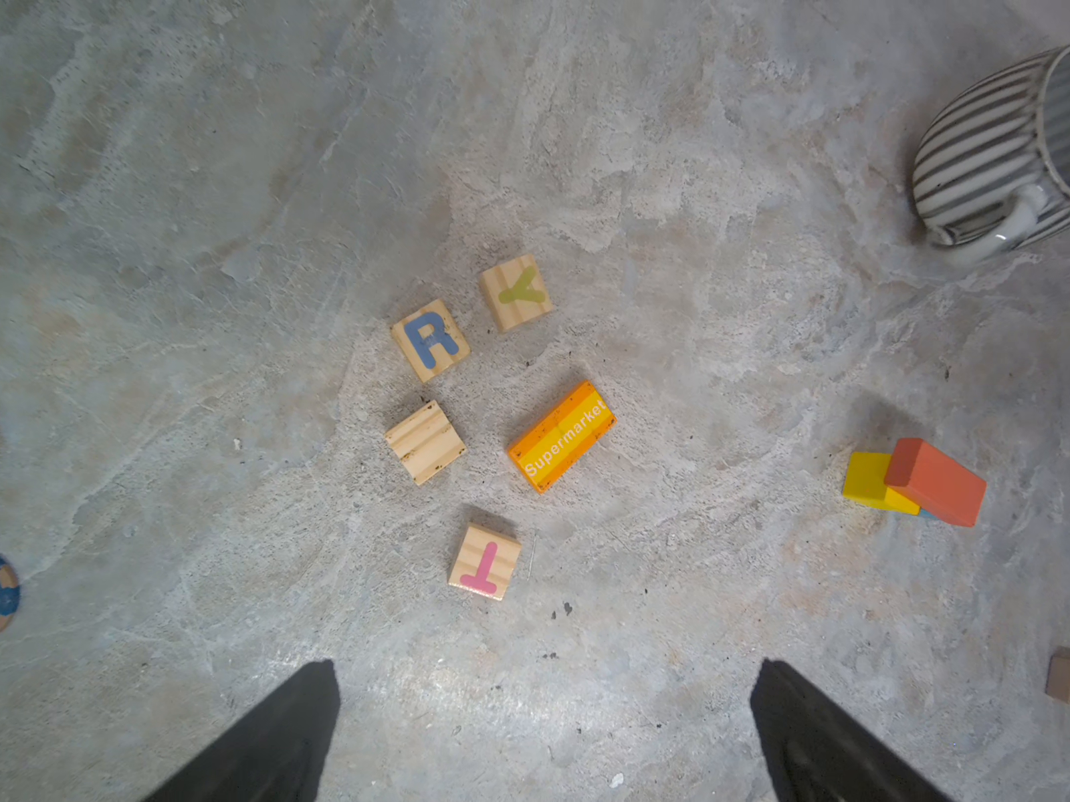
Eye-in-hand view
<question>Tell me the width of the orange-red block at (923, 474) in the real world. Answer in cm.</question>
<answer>3.3 centimeters.</answer>
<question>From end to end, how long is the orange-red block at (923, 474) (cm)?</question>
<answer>6.7 centimeters.</answer>
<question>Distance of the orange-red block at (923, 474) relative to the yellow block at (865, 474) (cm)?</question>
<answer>3.3 centimeters.</answer>
